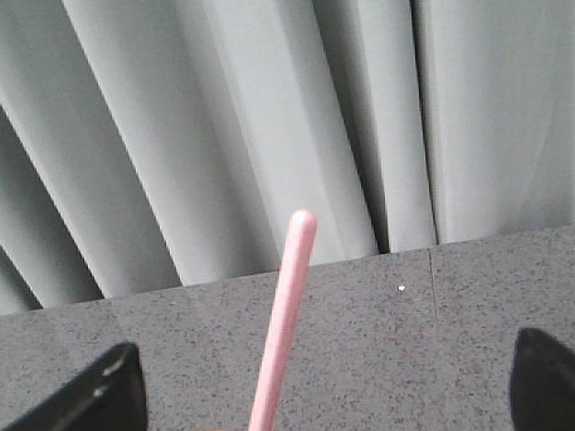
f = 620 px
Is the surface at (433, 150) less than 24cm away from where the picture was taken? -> no
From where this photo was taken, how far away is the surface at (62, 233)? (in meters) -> 0.613m
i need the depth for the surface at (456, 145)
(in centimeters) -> 47.6cm
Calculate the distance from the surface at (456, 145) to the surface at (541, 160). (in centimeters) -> 8.6cm
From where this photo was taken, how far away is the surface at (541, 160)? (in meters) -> 0.506m
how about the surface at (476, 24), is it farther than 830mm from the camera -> no
